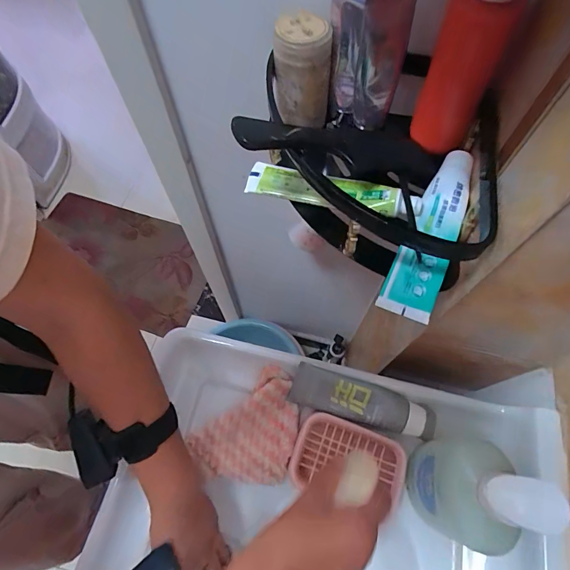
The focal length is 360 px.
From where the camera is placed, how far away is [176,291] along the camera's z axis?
134.6 cm

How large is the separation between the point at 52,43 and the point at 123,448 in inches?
74.42

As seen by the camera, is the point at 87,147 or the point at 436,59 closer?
the point at 436,59

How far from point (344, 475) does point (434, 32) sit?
0.398 meters

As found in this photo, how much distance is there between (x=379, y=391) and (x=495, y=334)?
5.62 inches

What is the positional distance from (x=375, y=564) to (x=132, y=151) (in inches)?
67.48

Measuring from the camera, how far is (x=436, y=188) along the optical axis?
34.6cm

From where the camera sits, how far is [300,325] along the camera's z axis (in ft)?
3.608

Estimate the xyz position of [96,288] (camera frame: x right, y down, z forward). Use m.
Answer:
(-0.166, 0.003, 0.326)

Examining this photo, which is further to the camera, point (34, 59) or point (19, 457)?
point (34, 59)

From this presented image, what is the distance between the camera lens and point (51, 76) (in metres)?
1.602

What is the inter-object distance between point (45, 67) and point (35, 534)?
5.858 ft

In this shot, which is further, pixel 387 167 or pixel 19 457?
pixel 19 457

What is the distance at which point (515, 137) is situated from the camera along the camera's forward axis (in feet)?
0.878

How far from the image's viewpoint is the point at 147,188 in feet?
5.452

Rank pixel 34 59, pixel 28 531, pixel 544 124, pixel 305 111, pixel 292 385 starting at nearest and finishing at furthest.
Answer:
pixel 544 124, pixel 305 111, pixel 292 385, pixel 28 531, pixel 34 59

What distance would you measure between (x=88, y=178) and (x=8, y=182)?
5.352 ft

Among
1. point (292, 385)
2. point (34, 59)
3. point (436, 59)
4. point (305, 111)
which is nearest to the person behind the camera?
point (436, 59)

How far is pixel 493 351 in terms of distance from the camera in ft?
1.404

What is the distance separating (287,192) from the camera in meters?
0.359

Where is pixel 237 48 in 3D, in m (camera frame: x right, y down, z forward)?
(-0.061, -0.303, 0.461)

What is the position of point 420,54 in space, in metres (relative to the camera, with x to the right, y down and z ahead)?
(0.126, -0.214, 0.331)

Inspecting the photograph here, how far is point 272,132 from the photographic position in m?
0.292
